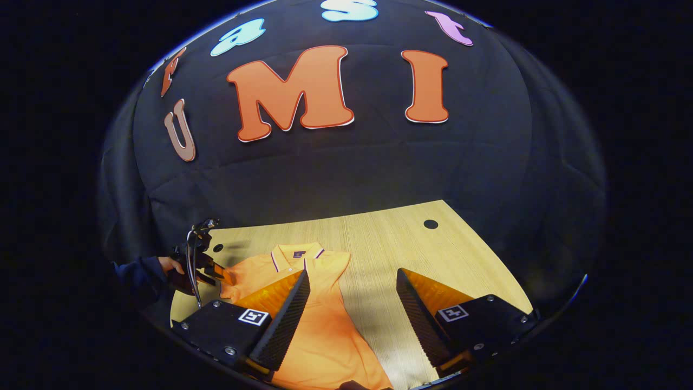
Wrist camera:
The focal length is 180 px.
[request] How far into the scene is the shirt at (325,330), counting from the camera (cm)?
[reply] ~27.6 cm
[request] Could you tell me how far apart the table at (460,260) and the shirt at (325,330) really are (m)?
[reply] ~0.419 m
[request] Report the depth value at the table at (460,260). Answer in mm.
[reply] ~401 mm
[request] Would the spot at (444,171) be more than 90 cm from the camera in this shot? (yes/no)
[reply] No
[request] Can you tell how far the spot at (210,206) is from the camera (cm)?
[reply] ~62.2 cm
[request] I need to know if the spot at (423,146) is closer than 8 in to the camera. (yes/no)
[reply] No
